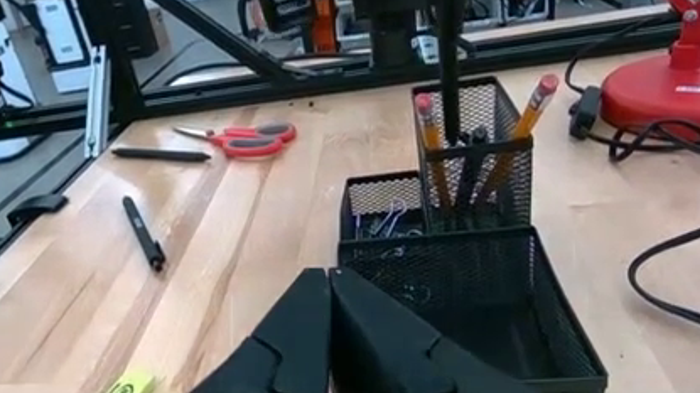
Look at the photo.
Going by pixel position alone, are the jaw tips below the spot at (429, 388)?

No

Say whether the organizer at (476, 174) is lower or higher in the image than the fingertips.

Higher

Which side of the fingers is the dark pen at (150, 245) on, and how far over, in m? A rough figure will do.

Left 0.11 metres

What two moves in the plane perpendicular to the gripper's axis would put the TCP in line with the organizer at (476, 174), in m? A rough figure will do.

Right 0.10 metres / down 0.04 metres

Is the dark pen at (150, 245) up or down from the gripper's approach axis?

Down

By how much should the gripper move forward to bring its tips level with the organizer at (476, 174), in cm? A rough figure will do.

18 centimetres

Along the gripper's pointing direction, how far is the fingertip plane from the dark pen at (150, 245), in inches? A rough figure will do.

12 inches

